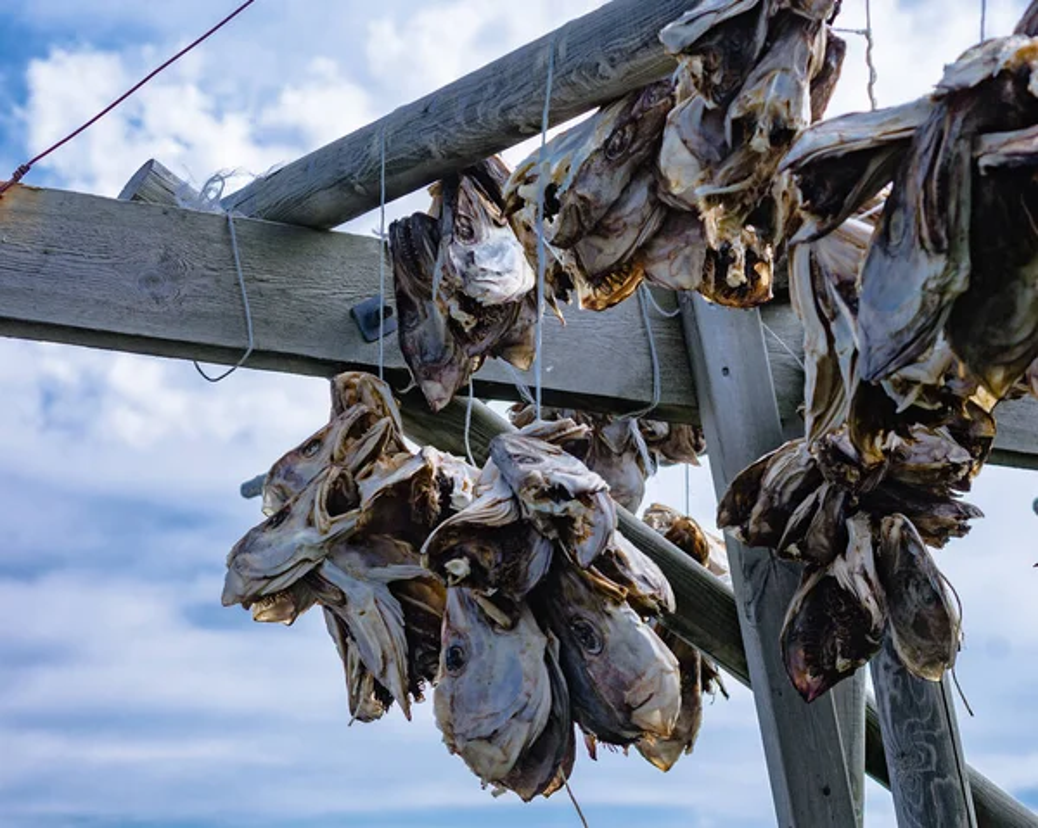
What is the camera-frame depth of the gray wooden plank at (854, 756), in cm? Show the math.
Edge pixels: (851, 676), (857, 827)
Actual size parallel to the image plane ≈ 26.0 cm
Size in the image = sqrt((857 - 851)^2 + (827 - 676)^2) = 151 px
Focal length ≈ 1710 px
Distance from the camera = focal length * actual size / size in the image = 1710 * 26.0 / 151 = 294.4 cm
